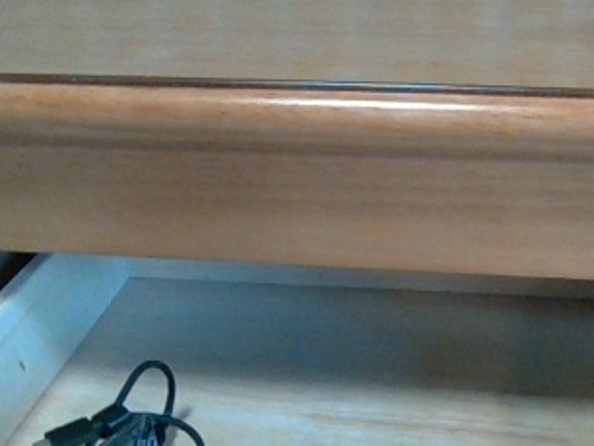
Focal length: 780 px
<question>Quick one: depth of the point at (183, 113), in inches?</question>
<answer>12.8 inches.</answer>
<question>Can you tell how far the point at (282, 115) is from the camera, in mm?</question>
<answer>317 millimetres.</answer>
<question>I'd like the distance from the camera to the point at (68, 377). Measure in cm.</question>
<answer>48.2 centimetres.</answer>
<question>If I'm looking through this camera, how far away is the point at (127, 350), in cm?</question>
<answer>50.1 centimetres.</answer>
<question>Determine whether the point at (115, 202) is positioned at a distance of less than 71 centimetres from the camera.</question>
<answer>Yes.</answer>
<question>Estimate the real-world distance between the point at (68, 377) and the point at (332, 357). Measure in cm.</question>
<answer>15.9 centimetres.</answer>
